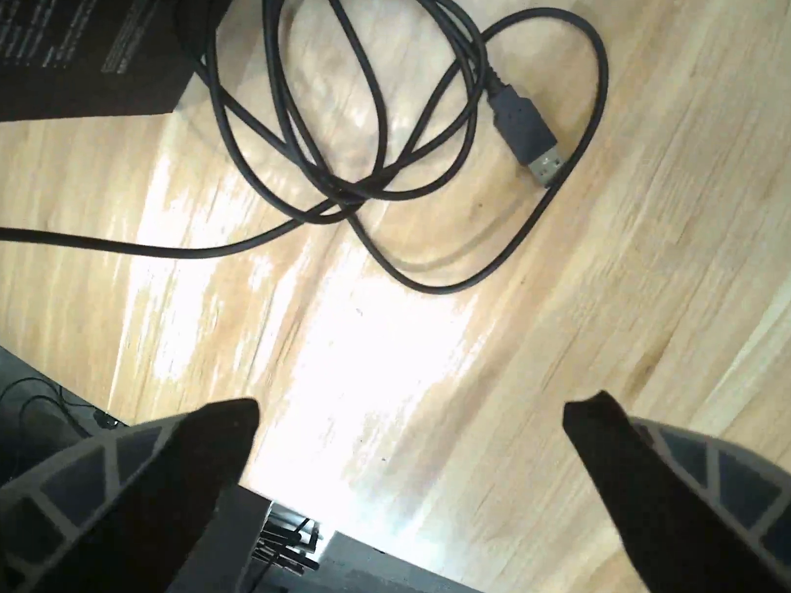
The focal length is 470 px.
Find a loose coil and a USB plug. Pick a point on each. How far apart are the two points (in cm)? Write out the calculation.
Loose coil: at (386, 105), depth ≈ 17.6 cm
USB plug: at (528, 133), depth ≈ 17.1 cm
Difference in the image plane ≈ 5.3 cm
Depth difference = 17.6 − 17.1 = 0.5 cm
Distance = √(difference in the image plane² + depth difference²) = √(5.3² + 0.5²) = 5.3 cm
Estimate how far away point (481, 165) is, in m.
0.181
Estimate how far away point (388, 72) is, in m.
0.172
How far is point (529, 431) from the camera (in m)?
0.219
